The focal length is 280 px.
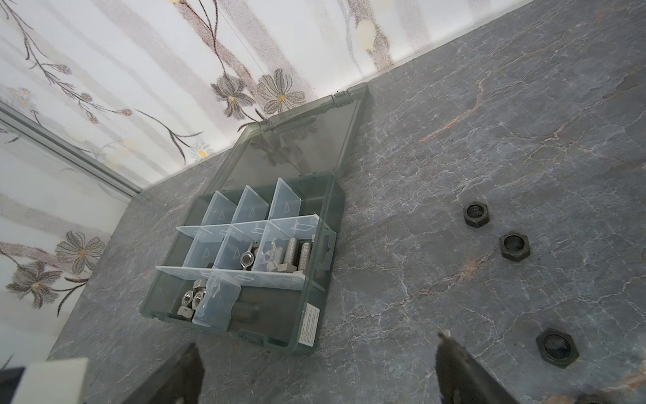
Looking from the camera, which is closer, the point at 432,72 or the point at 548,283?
the point at 548,283

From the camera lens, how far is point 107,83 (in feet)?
1.960

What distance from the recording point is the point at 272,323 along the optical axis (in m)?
0.341

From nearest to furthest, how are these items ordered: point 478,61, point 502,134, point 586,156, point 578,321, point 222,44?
point 578,321, point 586,156, point 502,134, point 478,61, point 222,44

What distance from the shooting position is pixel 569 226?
0.238m

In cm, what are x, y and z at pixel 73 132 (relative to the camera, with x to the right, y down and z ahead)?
(-64.5, -16.8, 70.7)

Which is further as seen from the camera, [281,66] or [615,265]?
[281,66]

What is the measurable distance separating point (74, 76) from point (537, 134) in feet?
2.732

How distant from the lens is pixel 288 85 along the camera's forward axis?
0.571 m

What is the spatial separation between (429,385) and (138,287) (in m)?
0.555

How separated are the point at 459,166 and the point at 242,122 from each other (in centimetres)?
49.6

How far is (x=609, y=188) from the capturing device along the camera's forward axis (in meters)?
0.237

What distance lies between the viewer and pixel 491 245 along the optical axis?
0.859 ft

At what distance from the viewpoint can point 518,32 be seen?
1.224 ft

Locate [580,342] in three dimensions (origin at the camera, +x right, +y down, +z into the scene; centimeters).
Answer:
(18.0, 9.3, 20.2)

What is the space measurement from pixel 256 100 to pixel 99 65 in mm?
326

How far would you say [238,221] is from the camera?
40.1cm

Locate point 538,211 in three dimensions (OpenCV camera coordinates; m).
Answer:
(0.193, 0.008, 0.256)

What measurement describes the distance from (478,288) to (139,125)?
0.771 m

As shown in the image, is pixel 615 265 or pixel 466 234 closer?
pixel 615 265

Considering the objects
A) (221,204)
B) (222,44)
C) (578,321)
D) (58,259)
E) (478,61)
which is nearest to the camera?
(578,321)

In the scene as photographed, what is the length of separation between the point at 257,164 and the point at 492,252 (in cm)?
41.8

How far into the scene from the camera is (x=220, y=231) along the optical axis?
0.425 meters
